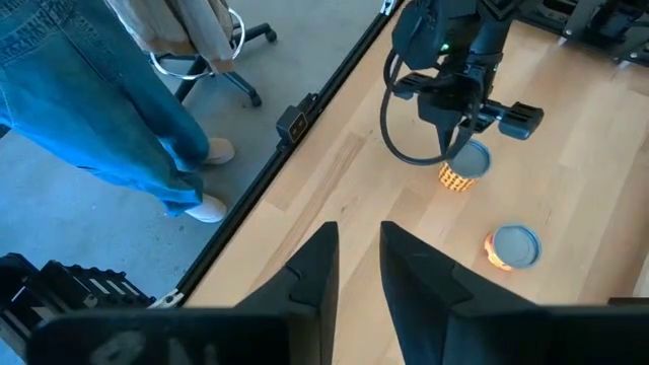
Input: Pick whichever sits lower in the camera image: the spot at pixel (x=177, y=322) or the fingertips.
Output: the spot at pixel (x=177, y=322)
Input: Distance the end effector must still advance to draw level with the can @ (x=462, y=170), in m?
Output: ~0.355 m
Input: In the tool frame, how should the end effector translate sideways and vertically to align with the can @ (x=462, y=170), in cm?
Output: right: 19.2 cm / down: 9.8 cm
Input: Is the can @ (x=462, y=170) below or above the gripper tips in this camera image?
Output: above
